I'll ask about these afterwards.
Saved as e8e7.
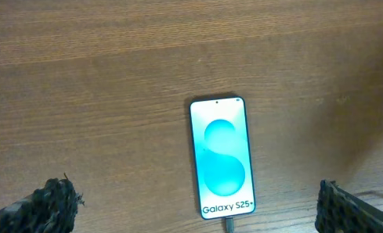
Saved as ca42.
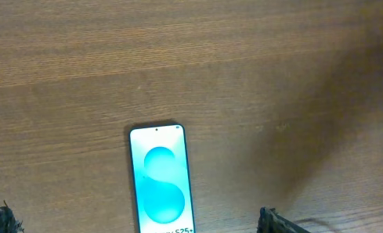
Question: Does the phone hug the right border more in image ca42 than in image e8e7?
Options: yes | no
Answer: no

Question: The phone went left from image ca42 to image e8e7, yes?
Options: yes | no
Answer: no

